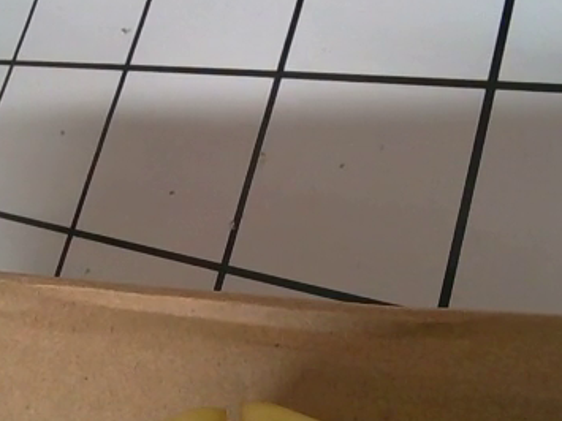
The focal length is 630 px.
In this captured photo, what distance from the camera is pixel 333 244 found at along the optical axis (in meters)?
0.275

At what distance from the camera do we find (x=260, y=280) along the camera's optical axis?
283 mm

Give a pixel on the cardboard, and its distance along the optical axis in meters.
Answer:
(30, 360), 0.123 meters

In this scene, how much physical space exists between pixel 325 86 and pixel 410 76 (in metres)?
0.040

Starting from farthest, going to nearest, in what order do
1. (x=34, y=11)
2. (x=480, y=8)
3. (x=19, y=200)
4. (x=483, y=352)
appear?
(x=34, y=11), (x=19, y=200), (x=480, y=8), (x=483, y=352)

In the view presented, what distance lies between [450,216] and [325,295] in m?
0.061

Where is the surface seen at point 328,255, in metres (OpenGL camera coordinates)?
(0.020, -0.020, -0.275)

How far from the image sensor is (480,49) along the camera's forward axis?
275 mm

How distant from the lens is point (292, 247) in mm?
282

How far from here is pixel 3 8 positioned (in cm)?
42.0

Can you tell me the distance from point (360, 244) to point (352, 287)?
19 millimetres

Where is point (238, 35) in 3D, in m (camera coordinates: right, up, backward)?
(-0.023, 0.092, -0.329)

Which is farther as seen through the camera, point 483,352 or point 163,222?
point 163,222

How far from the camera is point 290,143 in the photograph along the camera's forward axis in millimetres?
299

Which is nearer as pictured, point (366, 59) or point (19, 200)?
point (366, 59)

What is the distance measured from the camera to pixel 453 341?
103 millimetres

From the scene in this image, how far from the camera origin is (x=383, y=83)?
0.289 meters

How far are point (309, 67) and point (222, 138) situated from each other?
55 mm
